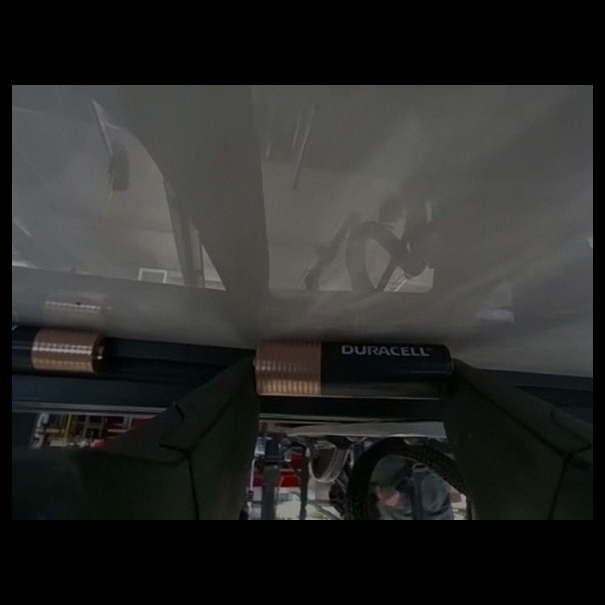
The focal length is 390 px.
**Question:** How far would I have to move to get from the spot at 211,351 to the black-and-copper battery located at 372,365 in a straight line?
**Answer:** 1.9in

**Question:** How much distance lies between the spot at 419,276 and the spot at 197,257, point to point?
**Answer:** 1.5in

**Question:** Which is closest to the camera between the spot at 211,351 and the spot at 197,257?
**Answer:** The spot at 197,257

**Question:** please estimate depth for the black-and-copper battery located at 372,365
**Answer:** 3.8in

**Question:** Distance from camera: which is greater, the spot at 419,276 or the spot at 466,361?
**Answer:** The spot at 466,361

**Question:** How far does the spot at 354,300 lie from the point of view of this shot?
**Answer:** 3.1in

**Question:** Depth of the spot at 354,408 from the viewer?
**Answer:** 4.5in

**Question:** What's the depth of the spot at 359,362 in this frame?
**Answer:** 3.8in

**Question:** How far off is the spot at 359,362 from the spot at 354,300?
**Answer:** 1.0in

